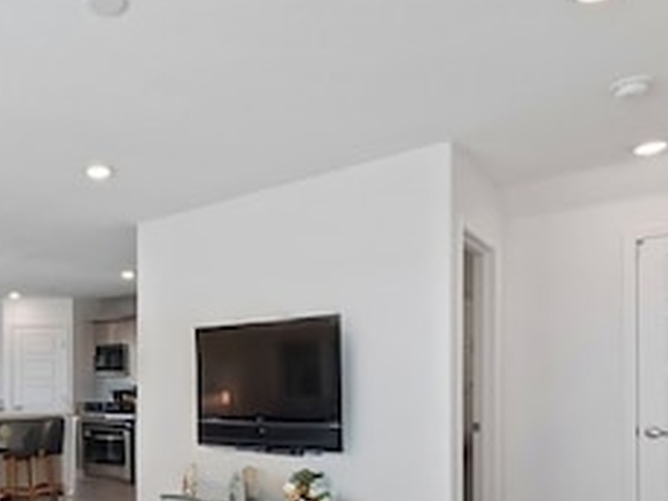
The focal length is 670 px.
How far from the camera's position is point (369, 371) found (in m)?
4.00

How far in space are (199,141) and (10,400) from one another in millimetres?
5979

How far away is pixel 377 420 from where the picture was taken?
12.9ft

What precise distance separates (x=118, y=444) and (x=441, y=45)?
6.80 meters

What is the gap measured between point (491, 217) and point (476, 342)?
0.81 m

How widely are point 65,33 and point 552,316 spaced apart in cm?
356

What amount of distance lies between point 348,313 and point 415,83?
55.3 inches

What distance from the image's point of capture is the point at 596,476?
4543 mm

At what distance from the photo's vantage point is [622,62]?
3.25 meters

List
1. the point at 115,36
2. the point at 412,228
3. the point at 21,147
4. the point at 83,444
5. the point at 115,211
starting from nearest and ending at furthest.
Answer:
the point at 115,36
the point at 21,147
the point at 412,228
the point at 115,211
the point at 83,444

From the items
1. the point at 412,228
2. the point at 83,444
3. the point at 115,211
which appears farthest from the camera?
the point at 83,444

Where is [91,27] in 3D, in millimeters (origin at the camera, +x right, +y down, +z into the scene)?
(-873, -779, 2423)

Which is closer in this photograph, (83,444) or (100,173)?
(100,173)

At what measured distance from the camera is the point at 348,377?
4.05m

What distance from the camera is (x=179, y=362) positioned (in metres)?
4.69

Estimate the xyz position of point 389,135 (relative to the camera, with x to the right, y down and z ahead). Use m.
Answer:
(0.21, -0.54, 3.80)

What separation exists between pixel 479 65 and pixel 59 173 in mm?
2250

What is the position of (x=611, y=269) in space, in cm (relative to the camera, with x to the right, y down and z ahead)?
(156, 19, 476)

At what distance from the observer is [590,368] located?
469 centimetres

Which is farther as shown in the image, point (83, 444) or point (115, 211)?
point (83, 444)

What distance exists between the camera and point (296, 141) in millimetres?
3752

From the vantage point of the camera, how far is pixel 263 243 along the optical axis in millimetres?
4502

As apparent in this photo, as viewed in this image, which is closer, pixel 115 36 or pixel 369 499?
pixel 115 36
